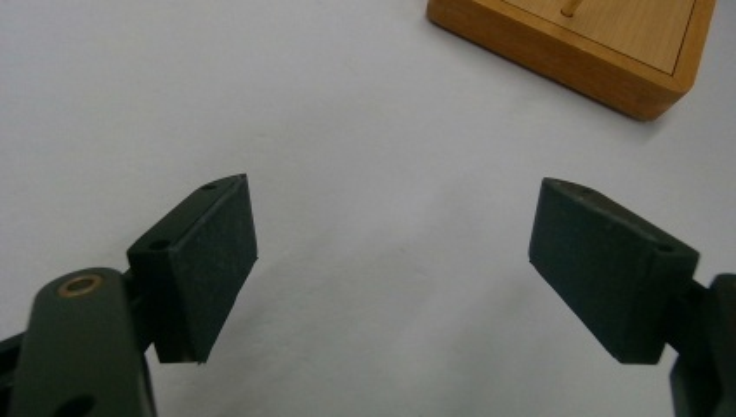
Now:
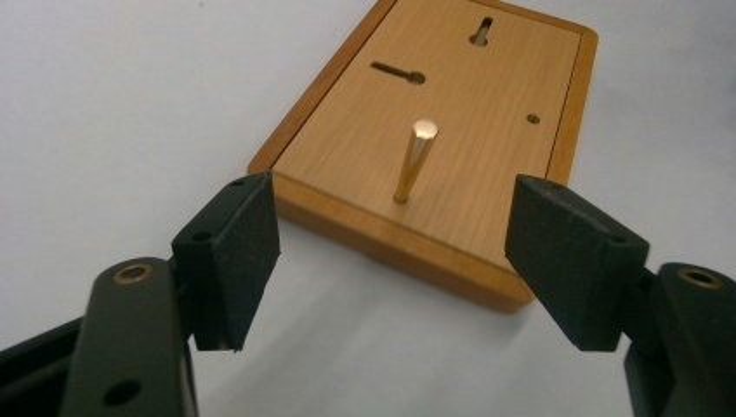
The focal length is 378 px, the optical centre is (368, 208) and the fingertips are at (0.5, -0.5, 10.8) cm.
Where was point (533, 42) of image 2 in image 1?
out of view
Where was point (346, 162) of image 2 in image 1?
out of view
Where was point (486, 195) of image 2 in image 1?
[640, 21]
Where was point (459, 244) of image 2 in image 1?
[619, 48]
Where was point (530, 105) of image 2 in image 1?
out of view
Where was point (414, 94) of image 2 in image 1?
out of view
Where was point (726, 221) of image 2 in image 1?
out of view
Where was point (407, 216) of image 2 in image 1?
[573, 25]
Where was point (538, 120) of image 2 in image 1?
out of view
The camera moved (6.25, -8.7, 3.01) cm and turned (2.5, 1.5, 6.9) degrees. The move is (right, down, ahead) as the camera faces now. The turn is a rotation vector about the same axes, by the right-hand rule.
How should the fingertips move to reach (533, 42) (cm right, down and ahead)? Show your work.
In image 1: out of view, so can't triangulate
Depth ≈ 20.1 cm
Right of the camera = (x - centre x) · depth / focal length = (533 - 368) · 20.1 / 378 = 8.8 cm
Down from the camera = (y - centre y) · depth / focal length = (42 - 208) · 20.1 / 378 = -8.8 cm
Offset = (right, down, depth) - fingertips = (8.8, -8.8, 20.1) - (0.5, -0.5, 10.8) = (8.3, -8.3, 9.3) cm
Between the fingers? no
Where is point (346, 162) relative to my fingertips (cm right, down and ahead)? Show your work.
In image 1: out of view, so can't triangulate
Depth ≈ 15.4 cm
Right of the camera = (x - centre x) · depth / focal length = (346 - 368) · 15.4 / 378 = -0.9 cm
Down from the camera = (y - centre y) · depth / focal length = (162 - 208) · 15.4 / 378 = -1.9 cm
Offset = (right, down, depth) - fingertips = (-0.9, -1.9, 15.4) - (0.5, -0.5, 10.8) = (-1.4, -1.4, 4.6) cm
Between the fingers? no
